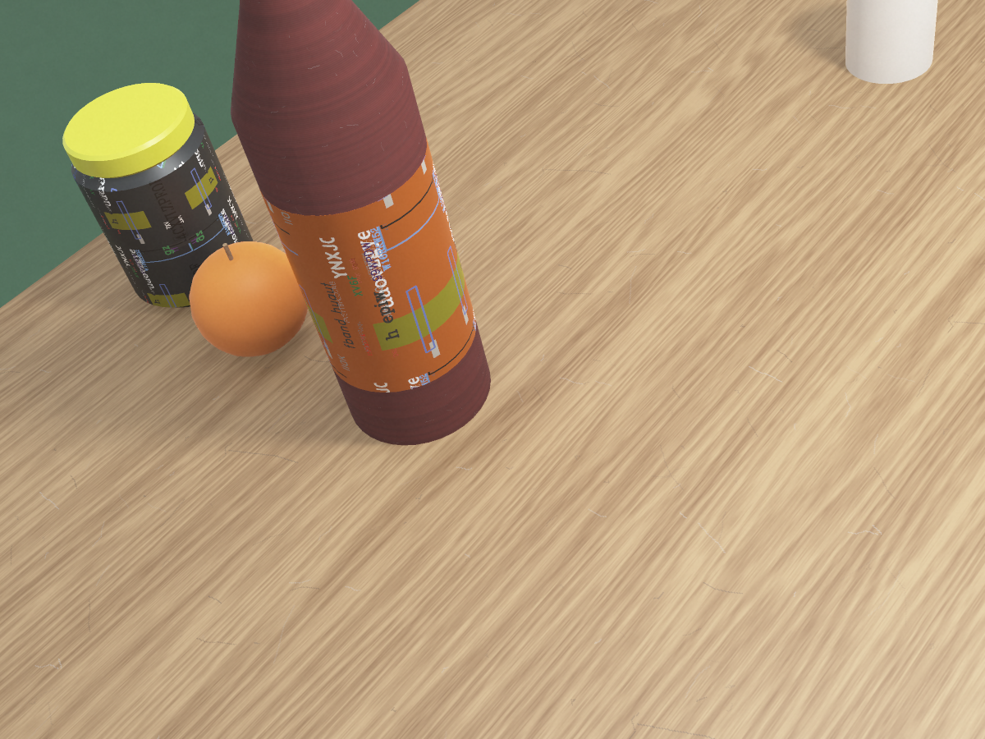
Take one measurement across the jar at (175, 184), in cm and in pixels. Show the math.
True span: about 7.4 cm
Edges: (100, 225), (218, 161)
Span in pixels = sqrt((218 - 100)^2 + (225 - 161)^2) = 134 px
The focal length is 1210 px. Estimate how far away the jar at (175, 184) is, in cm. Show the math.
Distance from the camera = focal length * true span / span in pixels = 1210 * 7.4 / 134 = 66.8 cm
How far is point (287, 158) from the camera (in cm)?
48.2
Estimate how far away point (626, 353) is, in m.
0.623
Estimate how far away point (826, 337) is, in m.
0.605
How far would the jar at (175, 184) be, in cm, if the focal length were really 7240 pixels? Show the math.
Distance from the camera = focal length * true span / span in pixels = 7240 * 7.4 / 134 = 399.8 cm
